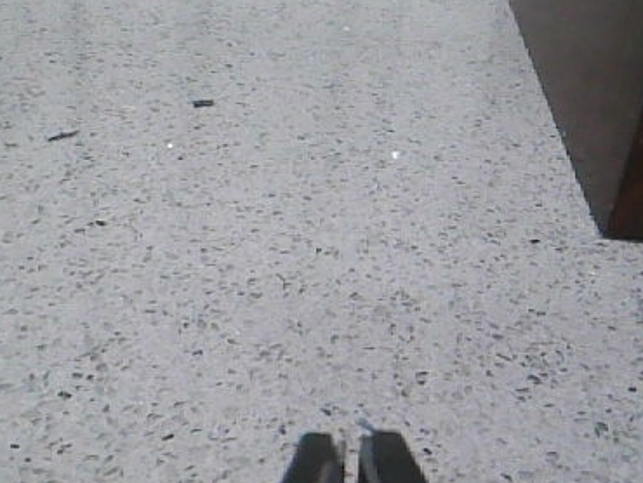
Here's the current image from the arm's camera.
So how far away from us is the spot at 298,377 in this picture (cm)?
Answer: The spot at 298,377 has a depth from the camera of 20.3 cm.
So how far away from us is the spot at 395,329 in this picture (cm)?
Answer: The spot at 395,329 has a depth from the camera of 21.9 cm.
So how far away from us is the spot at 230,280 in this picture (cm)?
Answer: The spot at 230,280 has a depth from the camera of 23.1 cm.
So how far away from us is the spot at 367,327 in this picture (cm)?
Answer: The spot at 367,327 has a depth from the camera of 21.9 cm.
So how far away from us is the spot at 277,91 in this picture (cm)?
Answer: The spot at 277,91 has a depth from the camera of 33.4 cm.
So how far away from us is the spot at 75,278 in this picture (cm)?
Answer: The spot at 75,278 has a depth from the camera of 22.7 cm.
